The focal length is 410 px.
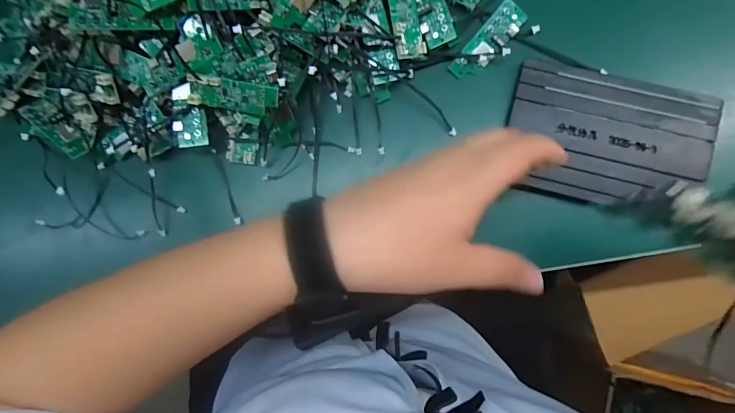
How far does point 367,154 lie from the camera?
0.342m

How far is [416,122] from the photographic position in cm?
34.0

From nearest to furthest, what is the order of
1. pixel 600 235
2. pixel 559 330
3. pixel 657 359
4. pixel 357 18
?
pixel 357 18, pixel 600 235, pixel 559 330, pixel 657 359

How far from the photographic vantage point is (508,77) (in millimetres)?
333

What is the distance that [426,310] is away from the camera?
16.49 inches

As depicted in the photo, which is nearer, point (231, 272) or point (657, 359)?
point (231, 272)

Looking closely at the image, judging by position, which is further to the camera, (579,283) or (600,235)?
(579,283)

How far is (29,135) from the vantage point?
354 mm

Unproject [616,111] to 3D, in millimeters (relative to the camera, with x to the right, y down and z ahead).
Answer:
(190, -73, 320)

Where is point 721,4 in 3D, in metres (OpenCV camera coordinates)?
(0.285, -0.163, 0.339)

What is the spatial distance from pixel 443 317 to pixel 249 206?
0.224 meters

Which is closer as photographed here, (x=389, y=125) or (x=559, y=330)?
(x=389, y=125)

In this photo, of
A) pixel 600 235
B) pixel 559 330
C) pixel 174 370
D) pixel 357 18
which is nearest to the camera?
pixel 174 370

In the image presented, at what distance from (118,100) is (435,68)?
0.254 metres

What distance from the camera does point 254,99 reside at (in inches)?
12.20

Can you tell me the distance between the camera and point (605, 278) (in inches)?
25.73

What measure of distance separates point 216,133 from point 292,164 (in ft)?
0.216

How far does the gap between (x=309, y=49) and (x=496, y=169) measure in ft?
0.589

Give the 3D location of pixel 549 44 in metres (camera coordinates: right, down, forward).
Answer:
(0.181, -0.162, 0.416)

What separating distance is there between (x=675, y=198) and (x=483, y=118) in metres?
0.151

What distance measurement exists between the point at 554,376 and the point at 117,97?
682 millimetres

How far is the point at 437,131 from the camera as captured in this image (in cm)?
33.9

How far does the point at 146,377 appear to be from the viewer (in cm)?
24.3
